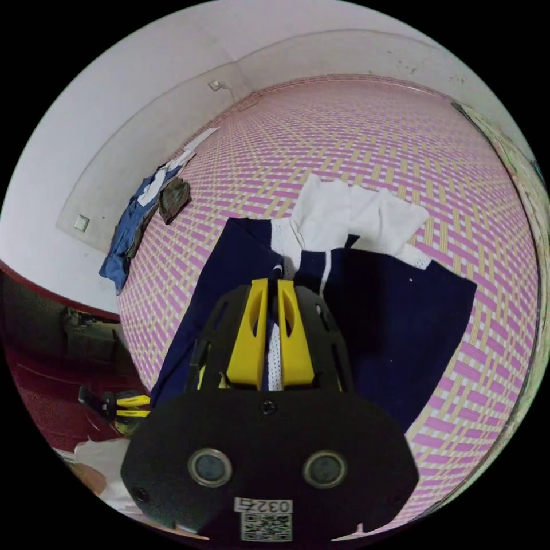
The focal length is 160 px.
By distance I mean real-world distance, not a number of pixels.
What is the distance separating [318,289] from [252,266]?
0.434ft

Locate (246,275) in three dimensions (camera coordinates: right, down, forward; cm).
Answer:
(-5.4, -1.2, 30.0)

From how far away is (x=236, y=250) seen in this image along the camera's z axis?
0.331 metres

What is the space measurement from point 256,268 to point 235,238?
0.101 meters

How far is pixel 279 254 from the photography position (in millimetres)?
291

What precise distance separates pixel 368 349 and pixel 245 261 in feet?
0.843

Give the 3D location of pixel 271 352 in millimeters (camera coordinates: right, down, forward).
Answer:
(-7, 112, 242)

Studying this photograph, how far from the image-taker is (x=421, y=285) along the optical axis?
0.176 m

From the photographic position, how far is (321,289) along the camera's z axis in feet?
0.762

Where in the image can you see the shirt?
(396,321)

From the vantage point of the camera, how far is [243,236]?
13.29 inches

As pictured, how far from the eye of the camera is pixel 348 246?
24.9 cm

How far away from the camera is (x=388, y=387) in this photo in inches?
6.19

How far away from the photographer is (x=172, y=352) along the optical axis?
1.020 feet
